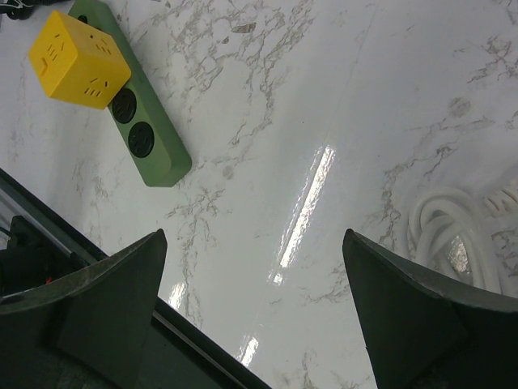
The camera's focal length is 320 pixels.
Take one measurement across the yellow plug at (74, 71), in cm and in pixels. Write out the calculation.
Real size ≈ 8.0 cm
Opposite edges: (61, 100), (96, 29)
Size in the image = √((96 - 61)² + (100 - 29)²) = 79 px
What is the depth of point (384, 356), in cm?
10.1
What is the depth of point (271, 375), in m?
0.295
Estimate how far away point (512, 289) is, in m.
0.204
